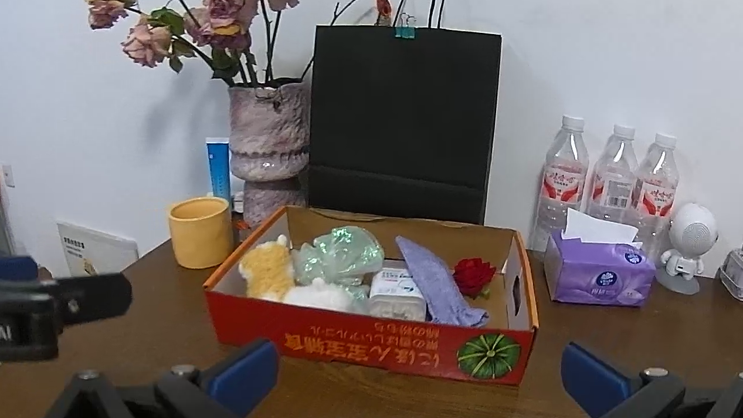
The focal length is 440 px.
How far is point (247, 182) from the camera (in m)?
0.664
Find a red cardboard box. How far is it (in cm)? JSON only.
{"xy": [374, 349], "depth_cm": 40.3}
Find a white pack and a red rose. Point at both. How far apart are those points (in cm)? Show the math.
White pack: at (399, 297), depth ≈ 46.5 cm
Red rose: at (474, 276), depth ≈ 53.8 cm
Gap in the image plane ≈ 9.1 cm
Depth gap = 53.8 - 46.5 = 7.3 cm
Distance = sqrt(gap in the image plane^2 + depth gap^2) = sqrt(9.1^2 + 7.3^2) = 11.7 cm
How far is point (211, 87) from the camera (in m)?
0.727
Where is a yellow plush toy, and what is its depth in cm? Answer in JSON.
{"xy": [268, 272], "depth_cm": 42.7}
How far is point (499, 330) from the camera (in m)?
0.378
